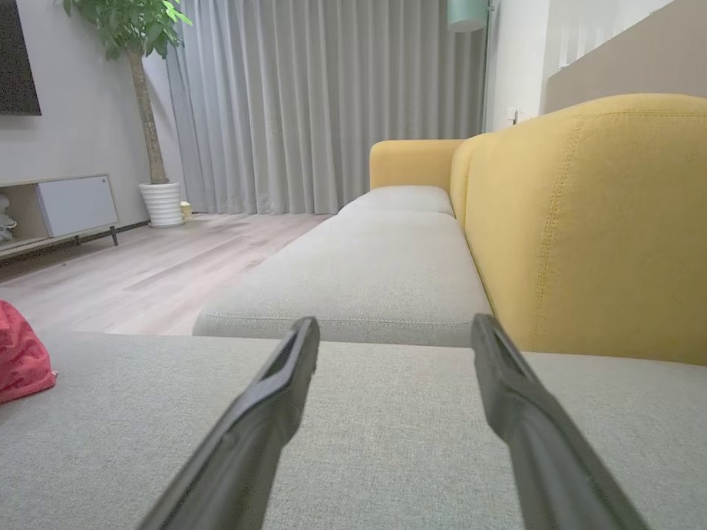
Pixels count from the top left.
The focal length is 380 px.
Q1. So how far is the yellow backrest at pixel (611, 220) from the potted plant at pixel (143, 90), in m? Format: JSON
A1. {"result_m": 3.72}

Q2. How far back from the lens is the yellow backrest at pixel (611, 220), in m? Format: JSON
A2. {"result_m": 0.46}

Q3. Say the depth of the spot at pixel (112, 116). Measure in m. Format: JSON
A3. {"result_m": 3.21}

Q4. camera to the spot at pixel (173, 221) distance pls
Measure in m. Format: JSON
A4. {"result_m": 3.51}

